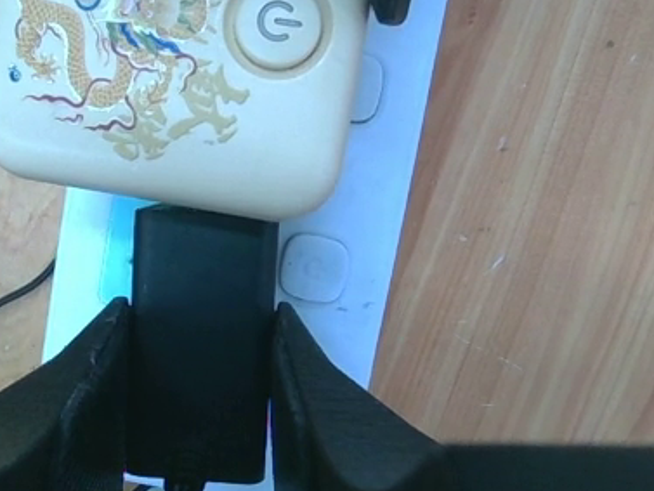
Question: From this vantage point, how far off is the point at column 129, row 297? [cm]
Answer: 15

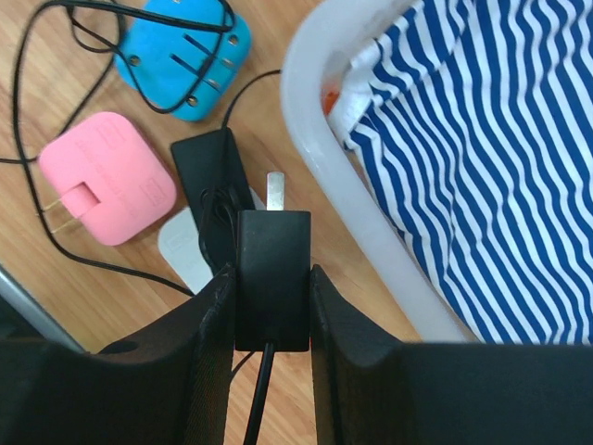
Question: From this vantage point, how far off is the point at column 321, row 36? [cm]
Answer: 14

